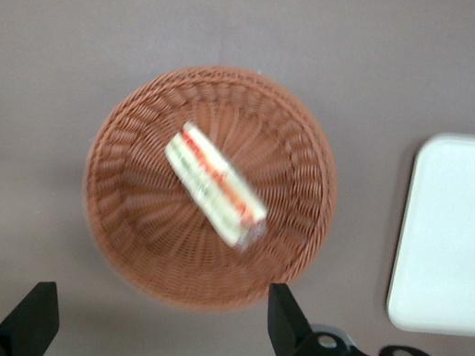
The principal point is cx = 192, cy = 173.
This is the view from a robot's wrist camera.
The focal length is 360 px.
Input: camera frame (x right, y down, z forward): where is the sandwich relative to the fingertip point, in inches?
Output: 1.4, -1.6, 8.1
